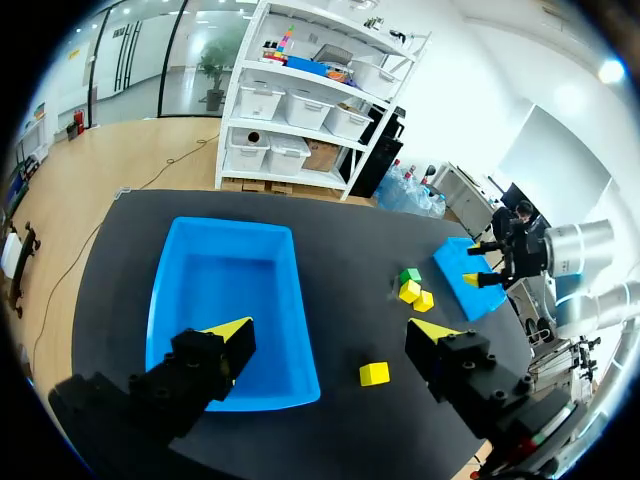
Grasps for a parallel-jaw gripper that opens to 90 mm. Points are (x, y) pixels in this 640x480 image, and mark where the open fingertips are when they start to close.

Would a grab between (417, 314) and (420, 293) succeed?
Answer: Yes

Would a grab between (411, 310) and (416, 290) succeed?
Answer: Yes

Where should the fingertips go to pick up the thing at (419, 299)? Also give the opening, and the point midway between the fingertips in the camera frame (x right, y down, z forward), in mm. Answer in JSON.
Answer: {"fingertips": [[398, 286], [429, 310]], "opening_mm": 89, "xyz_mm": [170, 109, 391]}

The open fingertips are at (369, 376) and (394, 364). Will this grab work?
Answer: No

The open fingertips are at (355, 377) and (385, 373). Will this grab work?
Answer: Yes

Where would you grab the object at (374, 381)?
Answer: [[355, 366], [385, 383]]

